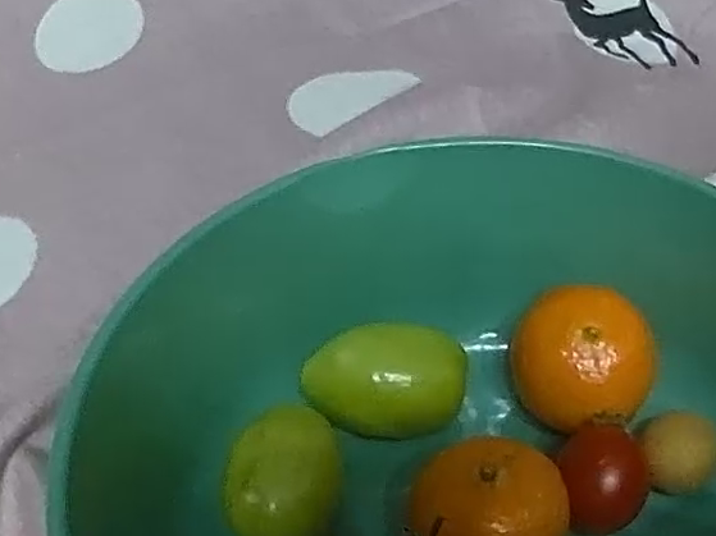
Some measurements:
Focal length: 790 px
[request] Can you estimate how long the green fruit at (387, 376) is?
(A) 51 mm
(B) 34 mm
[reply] A
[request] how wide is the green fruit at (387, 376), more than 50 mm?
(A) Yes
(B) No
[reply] B
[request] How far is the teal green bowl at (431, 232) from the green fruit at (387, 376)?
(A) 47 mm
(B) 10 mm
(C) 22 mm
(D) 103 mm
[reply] A
